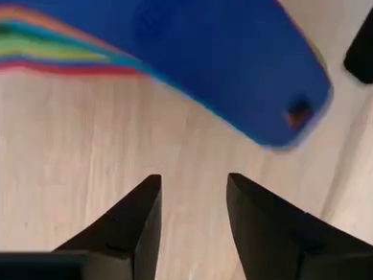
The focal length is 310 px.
what is distance of the surface at (170, 23) to the camera
Roughly is fine.
approximately 3 inches

From where this photo was taken, how far away is the blue handle located at (244, 67)? Roughly is fine.
approximately 4 inches

how far away is the blue handle located at (244, 67) from the surface at (170, 23)
Roughly is fine.
approximately 1 inch

Range to the surface at (199, 21)? Roughly is fine.
approximately 3 inches

Given the surface at (112, 197) and the surface at (304, 86), return the one closer to the camera.
the surface at (304, 86)

Estimate the camera's range to the surface at (179, 187). Roughly is fine.
approximately 7 inches

